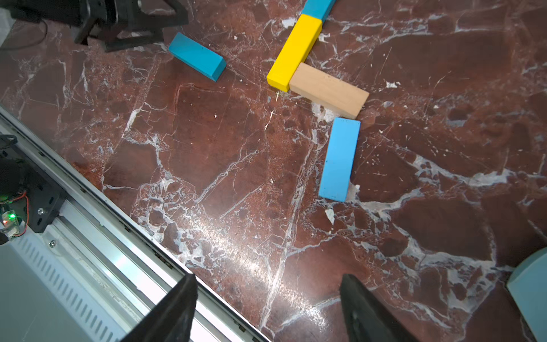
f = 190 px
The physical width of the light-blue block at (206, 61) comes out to 3.2 cm.
